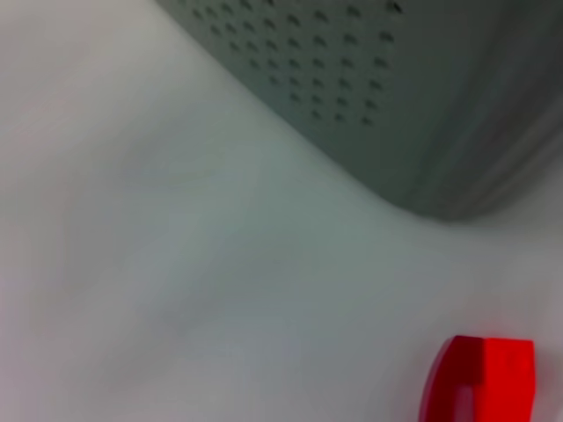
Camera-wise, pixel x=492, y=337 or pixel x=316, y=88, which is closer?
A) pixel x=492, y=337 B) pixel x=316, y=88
B

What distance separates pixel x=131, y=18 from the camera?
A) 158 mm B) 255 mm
B

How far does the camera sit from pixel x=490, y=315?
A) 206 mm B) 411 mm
A

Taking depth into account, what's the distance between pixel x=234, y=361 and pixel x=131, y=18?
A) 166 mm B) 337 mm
A

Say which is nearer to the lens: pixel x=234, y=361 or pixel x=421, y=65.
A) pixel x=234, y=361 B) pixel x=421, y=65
B

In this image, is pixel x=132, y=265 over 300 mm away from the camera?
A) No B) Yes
A

